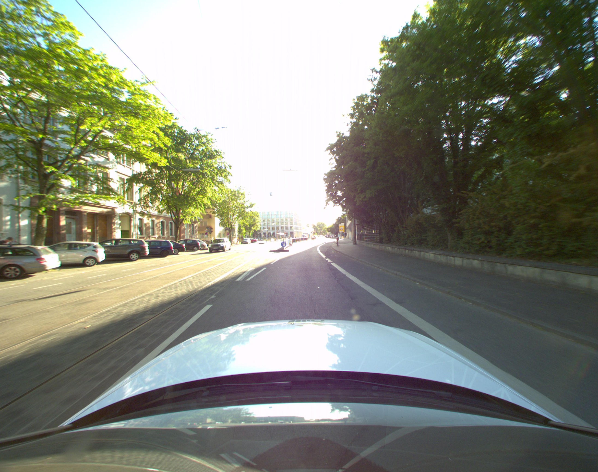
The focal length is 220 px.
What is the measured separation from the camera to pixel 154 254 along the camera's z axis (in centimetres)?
2007

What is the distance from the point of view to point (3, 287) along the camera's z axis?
27.9ft

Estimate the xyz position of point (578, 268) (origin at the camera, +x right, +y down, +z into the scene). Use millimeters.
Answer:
(6432, 772, 5236)

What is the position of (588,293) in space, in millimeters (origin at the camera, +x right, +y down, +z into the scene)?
(6298, 1275, 4933)

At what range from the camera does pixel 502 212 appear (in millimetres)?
7685

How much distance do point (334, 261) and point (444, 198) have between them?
22.3 feet

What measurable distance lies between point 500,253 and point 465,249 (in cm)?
172

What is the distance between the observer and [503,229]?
357 inches

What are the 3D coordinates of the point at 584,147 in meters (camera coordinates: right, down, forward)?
(6.52, -2.00, 5.18)

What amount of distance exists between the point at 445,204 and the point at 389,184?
19.4 ft

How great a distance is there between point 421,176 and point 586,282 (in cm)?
725

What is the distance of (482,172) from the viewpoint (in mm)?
10985

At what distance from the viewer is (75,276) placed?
10610 millimetres

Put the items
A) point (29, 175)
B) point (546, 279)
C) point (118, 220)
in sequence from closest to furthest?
point (546, 279)
point (29, 175)
point (118, 220)

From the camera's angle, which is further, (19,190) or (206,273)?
(19,190)

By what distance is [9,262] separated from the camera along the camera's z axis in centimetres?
968

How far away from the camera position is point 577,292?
5072 mm

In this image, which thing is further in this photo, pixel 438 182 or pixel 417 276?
pixel 438 182

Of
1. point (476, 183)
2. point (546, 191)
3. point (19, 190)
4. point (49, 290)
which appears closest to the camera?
point (546, 191)

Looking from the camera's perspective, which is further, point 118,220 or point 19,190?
point 118,220

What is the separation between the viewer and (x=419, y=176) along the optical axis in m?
11.2

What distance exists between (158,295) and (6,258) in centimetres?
959

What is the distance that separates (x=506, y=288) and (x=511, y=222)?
2890 mm
